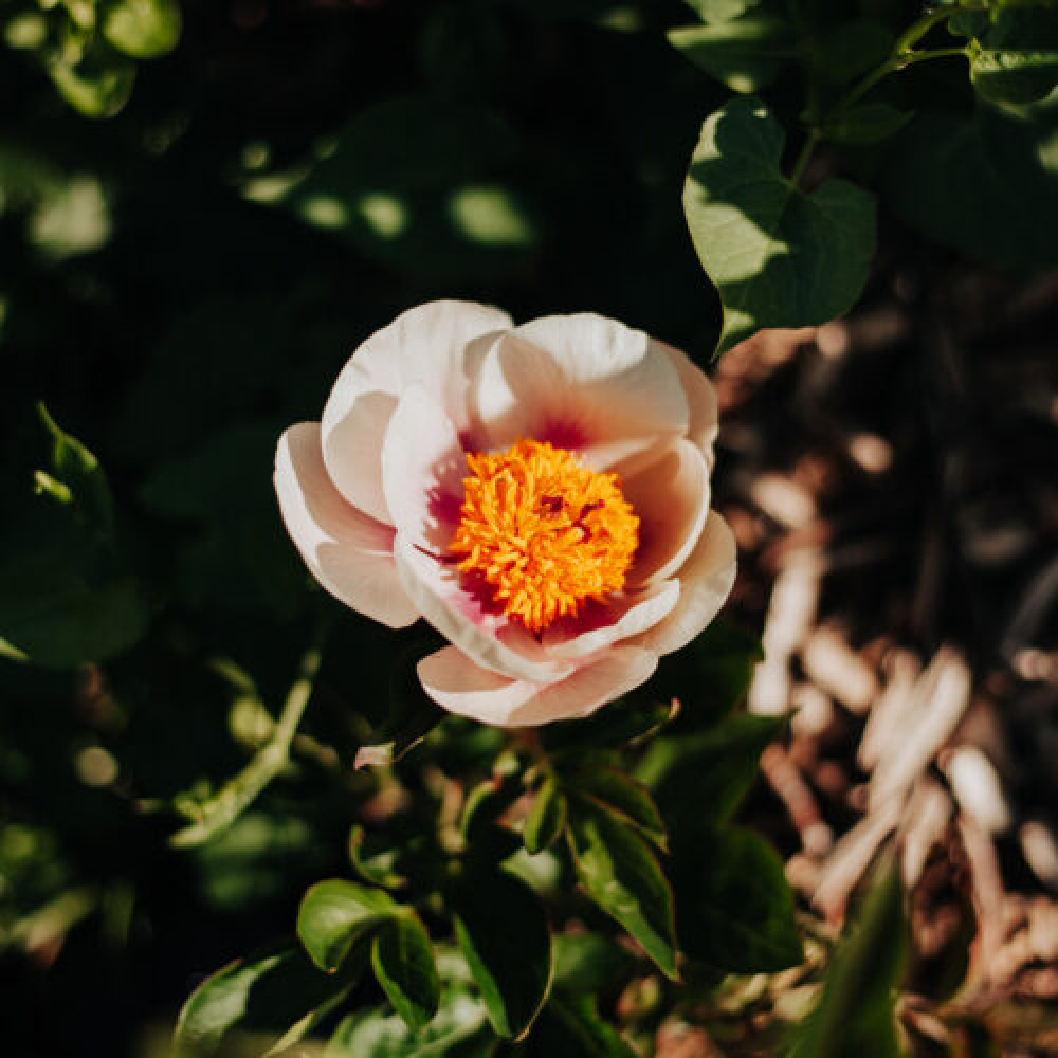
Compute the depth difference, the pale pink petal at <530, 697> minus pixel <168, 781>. -83 mm
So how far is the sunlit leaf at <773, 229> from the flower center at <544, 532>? 87 mm
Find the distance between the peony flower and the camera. 375 mm
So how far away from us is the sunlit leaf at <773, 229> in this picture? 370 mm
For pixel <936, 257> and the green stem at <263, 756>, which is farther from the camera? pixel <936, 257>
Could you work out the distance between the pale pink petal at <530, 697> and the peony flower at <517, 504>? 48 mm
